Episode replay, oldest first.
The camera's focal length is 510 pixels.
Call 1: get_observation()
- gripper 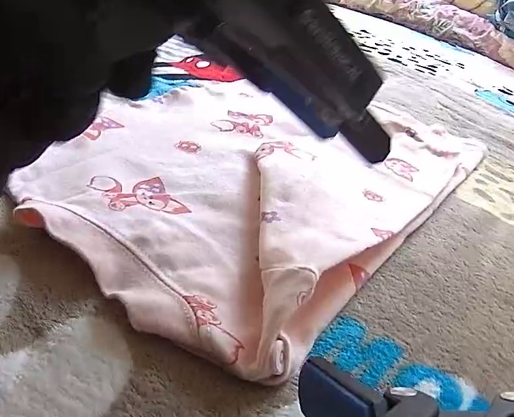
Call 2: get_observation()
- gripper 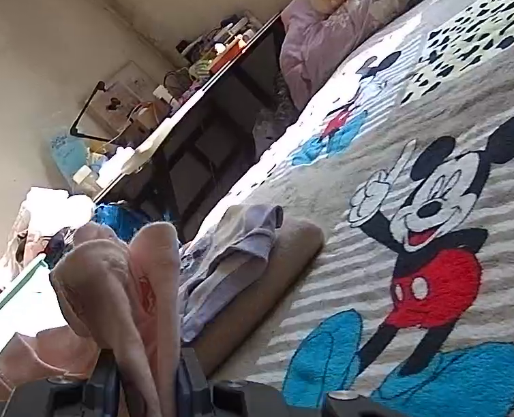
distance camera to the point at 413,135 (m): 0.586
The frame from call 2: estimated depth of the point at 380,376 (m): 0.320
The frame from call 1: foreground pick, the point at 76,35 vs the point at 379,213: point at 76,35
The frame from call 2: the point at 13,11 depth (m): 1.979
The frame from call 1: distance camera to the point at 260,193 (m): 0.270
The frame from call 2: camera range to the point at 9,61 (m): 1.894
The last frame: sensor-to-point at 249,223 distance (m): 0.558
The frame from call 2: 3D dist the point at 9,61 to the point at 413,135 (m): 1.863
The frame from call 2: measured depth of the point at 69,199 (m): 1.538
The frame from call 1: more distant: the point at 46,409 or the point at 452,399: point at 452,399
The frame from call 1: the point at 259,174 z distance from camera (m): 0.299
